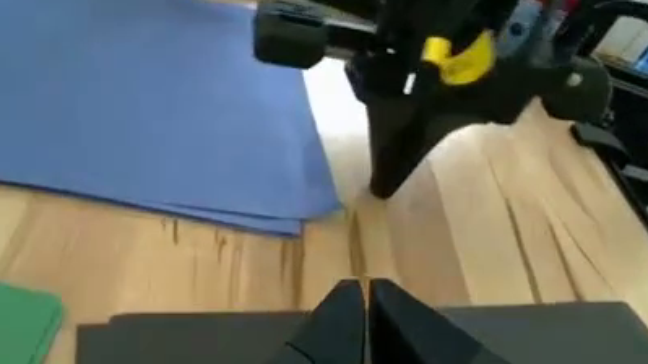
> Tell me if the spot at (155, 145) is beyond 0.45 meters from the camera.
No.
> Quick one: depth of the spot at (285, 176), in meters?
0.307 meters, roughly.
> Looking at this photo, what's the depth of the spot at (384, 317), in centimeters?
The camera is 8.4 centimeters from the spot at (384, 317).
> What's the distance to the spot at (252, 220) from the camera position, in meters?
0.271 meters.
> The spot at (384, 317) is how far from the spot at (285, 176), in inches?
It comes to 8.9 inches.
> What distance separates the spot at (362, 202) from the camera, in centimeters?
I'd estimate 31.8 centimeters.
